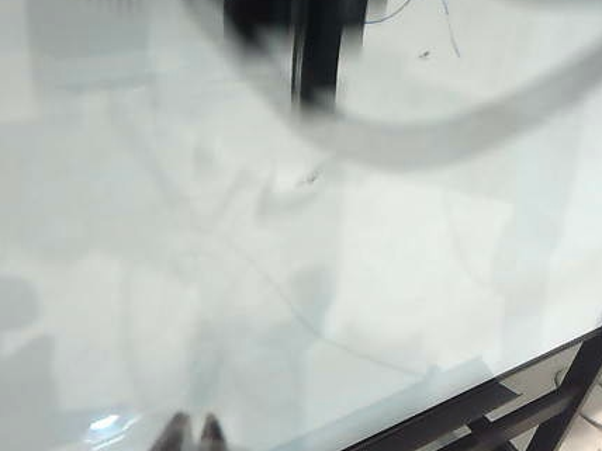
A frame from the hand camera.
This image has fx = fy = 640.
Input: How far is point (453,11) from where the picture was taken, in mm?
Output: Roughly 416 millimetres from the viewpoint.
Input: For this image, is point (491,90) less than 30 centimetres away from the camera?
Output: No
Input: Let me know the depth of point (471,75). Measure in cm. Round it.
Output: That's 46 centimetres.
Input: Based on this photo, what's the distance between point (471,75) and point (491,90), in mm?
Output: That's roughly 30 millimetres.
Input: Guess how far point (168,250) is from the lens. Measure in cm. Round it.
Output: It's 38 centimetres away.
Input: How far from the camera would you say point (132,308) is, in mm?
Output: Close to 392 millimetres.
